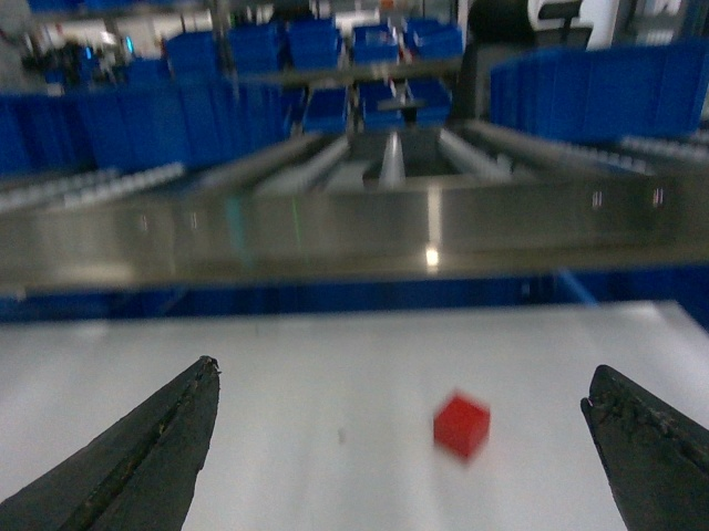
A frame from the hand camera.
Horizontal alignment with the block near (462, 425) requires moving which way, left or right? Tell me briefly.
Easy: right.
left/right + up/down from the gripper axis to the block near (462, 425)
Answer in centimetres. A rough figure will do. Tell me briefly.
The gripper should go 7 cm right and 21 cm down.
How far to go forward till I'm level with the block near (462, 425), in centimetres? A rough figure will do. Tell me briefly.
Around 17 cm forward.
